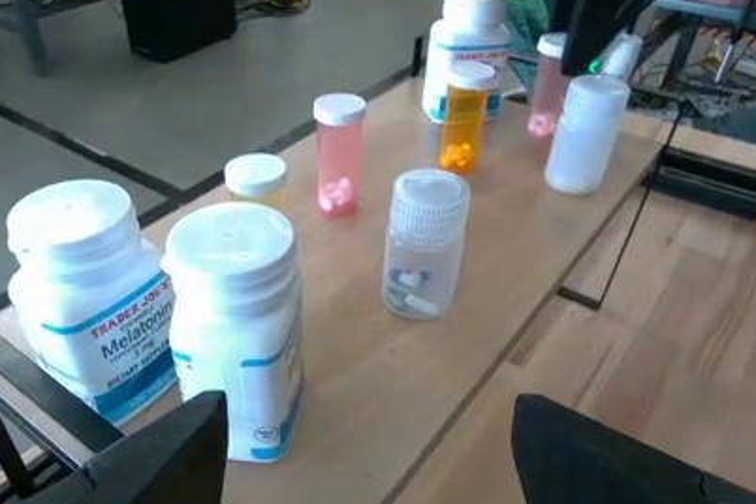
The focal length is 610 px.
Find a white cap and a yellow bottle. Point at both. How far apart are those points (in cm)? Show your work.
White cap: at (337, 106), depth ≈ 31.3 cm
Yellow bottle: at (471, 76), depth ≈ 35.1 cm
Offset across the image ≈ 8.4 cm
Depth offset = 35.1 - 31.3 = 3.8 cm
Distance = √(offset across the image² + depth offset²) = √(8.4² + 3.8²) = 9.2 cm
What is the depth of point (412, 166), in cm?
38.9
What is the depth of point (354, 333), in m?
0.27
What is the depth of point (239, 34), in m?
3.62
